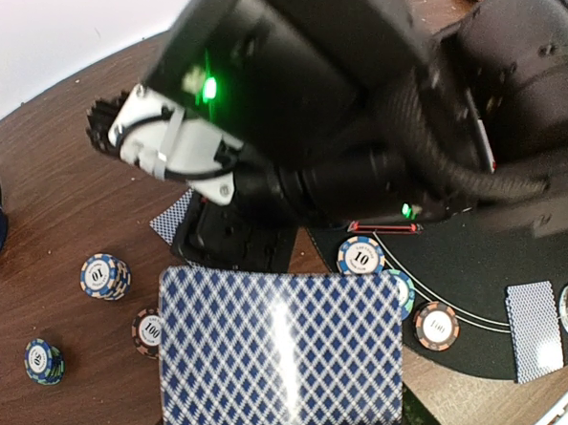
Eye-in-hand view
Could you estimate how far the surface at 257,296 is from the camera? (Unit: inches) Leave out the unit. 2.9
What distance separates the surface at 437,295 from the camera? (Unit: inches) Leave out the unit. 10.0
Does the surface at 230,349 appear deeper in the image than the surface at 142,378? No
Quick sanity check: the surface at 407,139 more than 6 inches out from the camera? No
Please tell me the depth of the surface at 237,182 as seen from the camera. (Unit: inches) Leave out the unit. 6.7
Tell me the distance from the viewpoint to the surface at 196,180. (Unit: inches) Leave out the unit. 6.3
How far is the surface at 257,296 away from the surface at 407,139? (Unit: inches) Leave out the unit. 2.2
